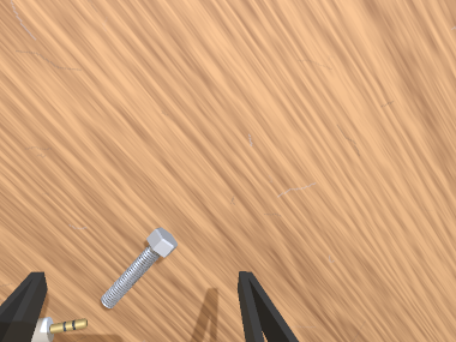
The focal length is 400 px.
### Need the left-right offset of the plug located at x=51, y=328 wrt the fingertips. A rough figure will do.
4 cm to the left

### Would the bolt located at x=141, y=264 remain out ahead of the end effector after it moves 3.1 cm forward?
no

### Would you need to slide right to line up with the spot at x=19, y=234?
no

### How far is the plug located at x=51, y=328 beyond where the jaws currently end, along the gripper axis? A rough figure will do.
1 cm

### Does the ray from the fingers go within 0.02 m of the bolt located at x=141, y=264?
yes

